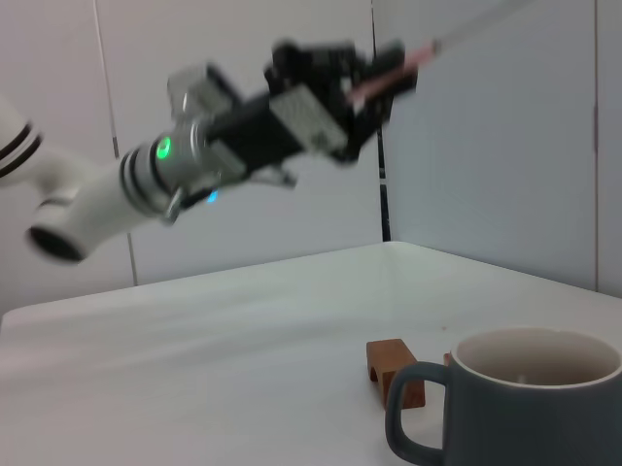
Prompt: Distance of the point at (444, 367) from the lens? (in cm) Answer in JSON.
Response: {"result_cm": 30.0}

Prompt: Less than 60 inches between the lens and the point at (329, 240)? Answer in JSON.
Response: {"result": true}

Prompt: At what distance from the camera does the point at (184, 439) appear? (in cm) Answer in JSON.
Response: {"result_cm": 40.8}

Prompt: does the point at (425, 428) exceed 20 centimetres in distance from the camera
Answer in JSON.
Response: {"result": true}

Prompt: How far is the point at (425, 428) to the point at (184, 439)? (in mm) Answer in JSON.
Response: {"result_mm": 165}

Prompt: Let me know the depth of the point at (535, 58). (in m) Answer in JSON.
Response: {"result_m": 0.677}

